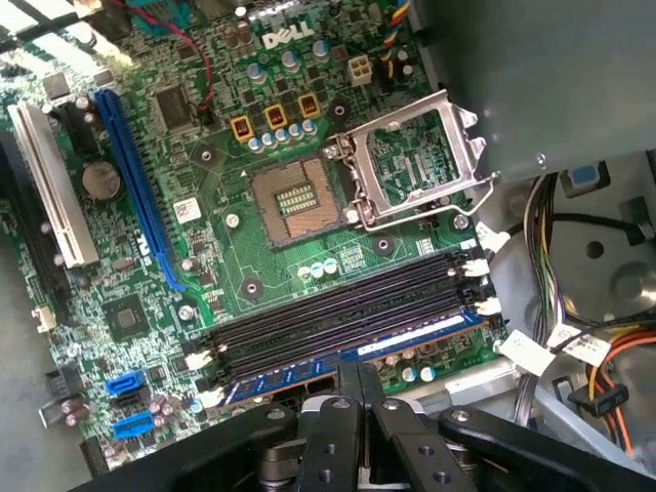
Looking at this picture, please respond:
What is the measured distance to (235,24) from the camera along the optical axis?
20.7 cm

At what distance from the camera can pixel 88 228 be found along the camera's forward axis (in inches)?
8.68

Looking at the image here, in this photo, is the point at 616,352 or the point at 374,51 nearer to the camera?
the point at 616,352

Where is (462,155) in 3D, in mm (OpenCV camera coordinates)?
(64, -45, 193)

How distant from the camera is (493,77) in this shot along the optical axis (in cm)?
16.4

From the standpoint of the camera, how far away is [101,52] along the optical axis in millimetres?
213

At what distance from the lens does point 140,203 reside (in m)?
0.210

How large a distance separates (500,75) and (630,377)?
0.542ft

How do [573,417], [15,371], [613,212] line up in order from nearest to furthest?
[573,417] → [15,371] → [613,212]

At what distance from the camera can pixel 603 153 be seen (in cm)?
11.8

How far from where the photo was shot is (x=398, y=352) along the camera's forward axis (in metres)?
0.186

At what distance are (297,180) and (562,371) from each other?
18.3 cm

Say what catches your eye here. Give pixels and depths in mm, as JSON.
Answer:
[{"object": "pale label", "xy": [418, 334], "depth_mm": 194}, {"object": "motherboard", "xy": [257, 267], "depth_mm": 221}]

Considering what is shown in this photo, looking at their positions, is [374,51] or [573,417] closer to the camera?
[573,417]

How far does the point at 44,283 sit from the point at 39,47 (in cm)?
12.6

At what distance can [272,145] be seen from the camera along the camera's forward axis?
21.5cm

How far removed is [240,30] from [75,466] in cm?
25.2

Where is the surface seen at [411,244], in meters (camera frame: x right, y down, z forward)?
(0.045, -0.003, 0.219)
